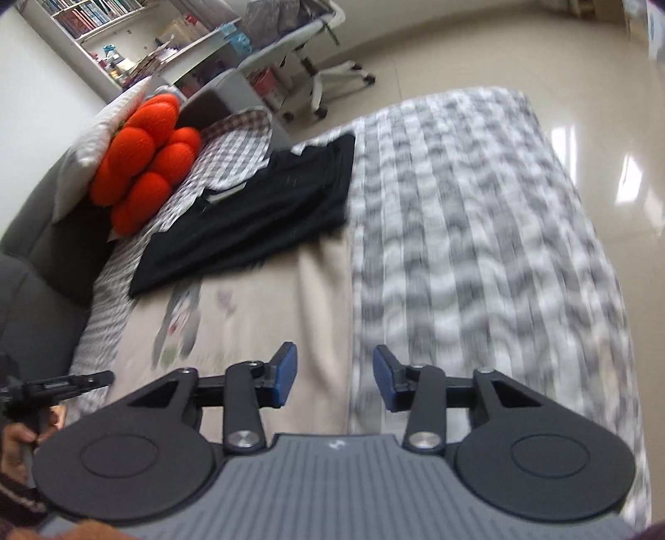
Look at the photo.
Q1. From where this photo was taken, how far away is the spot at pixel (460, 90) in cm? Roughly is fine. Just the number.
A1. 32

Q2. For this image, determine the depth of the spot at pixel (513, 401). Use cm. Roughly is fine. Just the number.
A2. 7

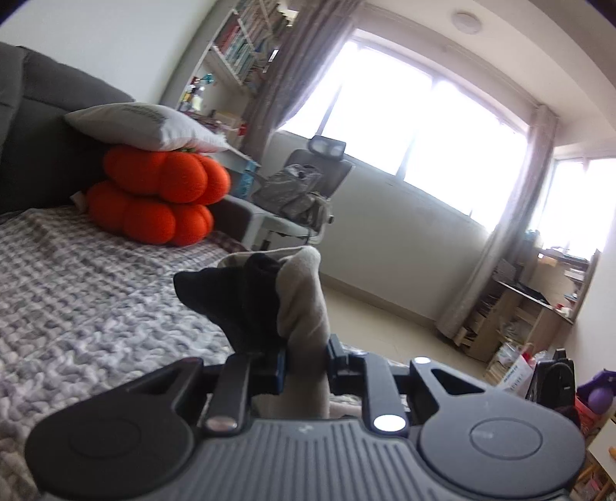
Q3. From where this photo was taken, how far away is the spot at pixel (473, 241) in cm? Roughly is fine. Just the number.
A3. 234

Q4. For this image, determine the depth of the spot at pixel (186, 42). Use cm. Roughly is fine. Just the number.
A4. 108

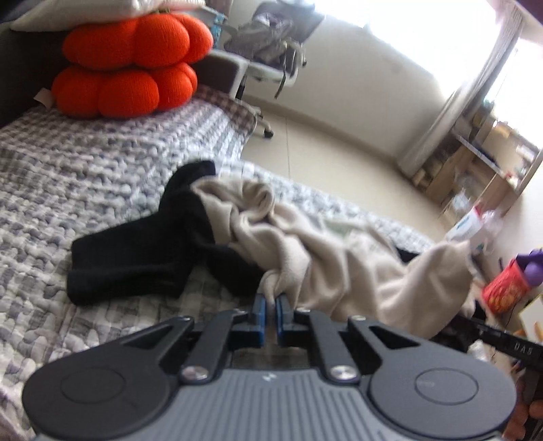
Q5. From where this photo was taken, how far away is the spot at pixel (136, 298) in cm? Roughly is fine. Just the number.
A5. 19

Q6. For this image, determine the depth of the spot at pixel (55, 294). Use cm. Roughly is fine. Just the number.
A6. 17

